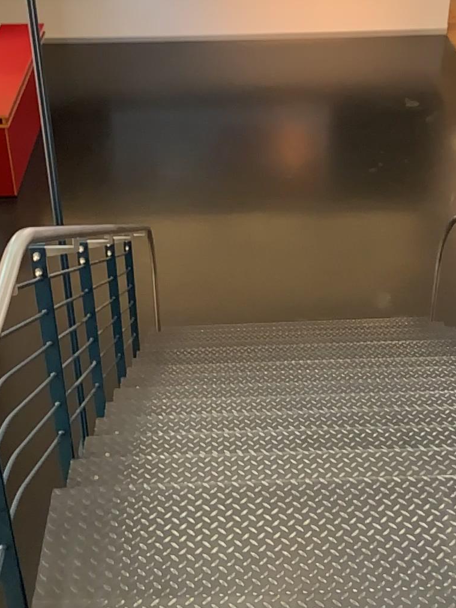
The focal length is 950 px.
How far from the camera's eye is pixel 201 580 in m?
2.61

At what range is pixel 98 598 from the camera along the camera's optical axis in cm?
257

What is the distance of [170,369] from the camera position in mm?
4612

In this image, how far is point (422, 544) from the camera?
270cm

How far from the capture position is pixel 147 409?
12.6 feet

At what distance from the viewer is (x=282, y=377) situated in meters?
4.45

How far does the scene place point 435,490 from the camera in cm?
292

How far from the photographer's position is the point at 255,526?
9.07 feet

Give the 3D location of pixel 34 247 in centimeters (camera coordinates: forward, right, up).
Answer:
(287, -58, 17)

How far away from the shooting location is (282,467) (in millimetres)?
3080
